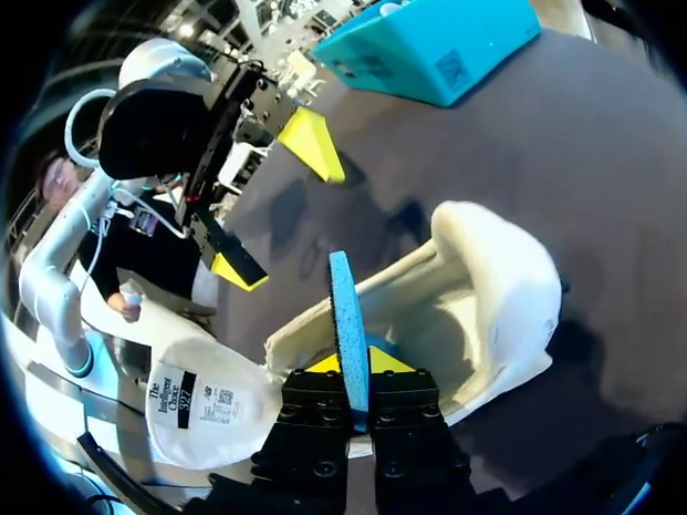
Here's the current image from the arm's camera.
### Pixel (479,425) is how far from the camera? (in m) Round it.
I'd say 0.11 metres.

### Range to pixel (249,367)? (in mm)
About 112 millimetres from the camera.

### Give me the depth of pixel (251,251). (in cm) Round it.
Close to 49 centimetres.

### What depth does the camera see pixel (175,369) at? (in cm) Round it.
It's roughly 9 centimetres from the lens.

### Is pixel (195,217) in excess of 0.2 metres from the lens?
No.

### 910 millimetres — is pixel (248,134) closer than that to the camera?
No.

